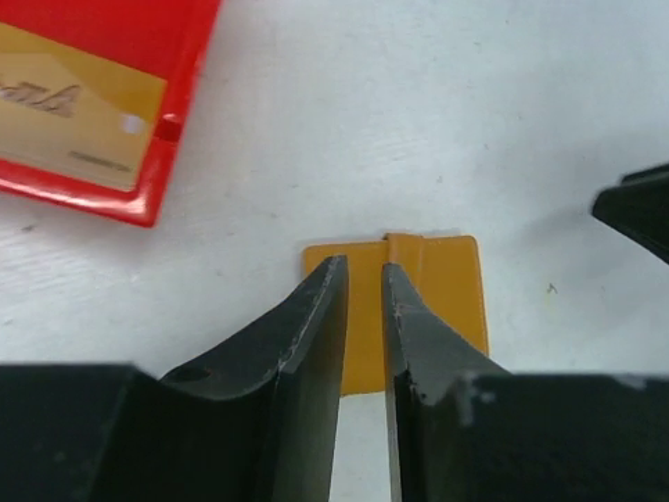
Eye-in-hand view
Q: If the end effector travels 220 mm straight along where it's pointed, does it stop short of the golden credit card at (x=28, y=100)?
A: no
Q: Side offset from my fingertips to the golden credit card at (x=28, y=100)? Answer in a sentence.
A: To be in line with the golden credit card at (x=28, y=100), the fingertips should slide 155 mm left.
